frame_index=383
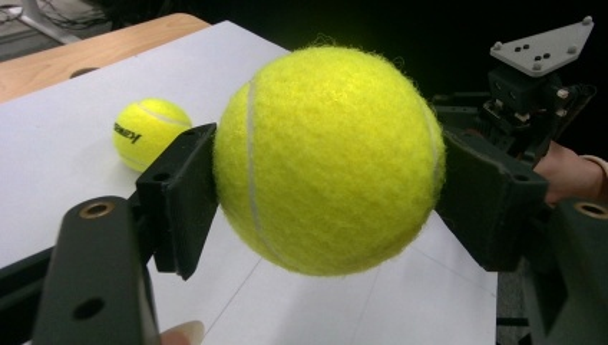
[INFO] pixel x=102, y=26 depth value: 170.3 centimeters
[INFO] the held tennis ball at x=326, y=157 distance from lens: 6.4 centimeters
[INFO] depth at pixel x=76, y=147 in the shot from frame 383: 28.9 centimeters
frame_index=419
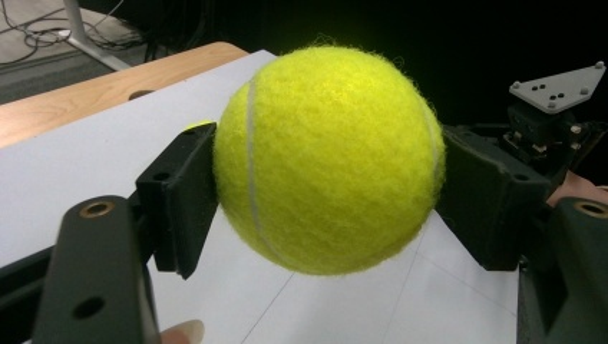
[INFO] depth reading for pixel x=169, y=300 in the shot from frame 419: 23.9 centimeters
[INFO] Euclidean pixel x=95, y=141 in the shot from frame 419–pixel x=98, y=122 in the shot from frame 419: 3.4 centimeters
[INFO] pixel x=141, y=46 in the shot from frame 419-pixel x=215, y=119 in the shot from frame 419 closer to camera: pixel x=215, y=119 in the shot from frame 419
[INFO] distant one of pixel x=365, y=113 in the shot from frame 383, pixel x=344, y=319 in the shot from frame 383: pixel x=344, y=319 in the shot from frame 383
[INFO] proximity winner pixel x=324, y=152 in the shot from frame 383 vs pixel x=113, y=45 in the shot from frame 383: pixel x=324, y=152 in the shot from frame 383
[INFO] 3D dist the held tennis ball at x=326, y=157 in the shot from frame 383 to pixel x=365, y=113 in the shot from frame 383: 1.2 centimeters
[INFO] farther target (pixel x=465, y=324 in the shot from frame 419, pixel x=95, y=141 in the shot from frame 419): pixel x=95, y=141 in the shot from frame 419
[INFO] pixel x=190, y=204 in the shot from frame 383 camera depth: 7.5 centimeters
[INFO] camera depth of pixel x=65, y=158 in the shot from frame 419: 31.0 centimeters
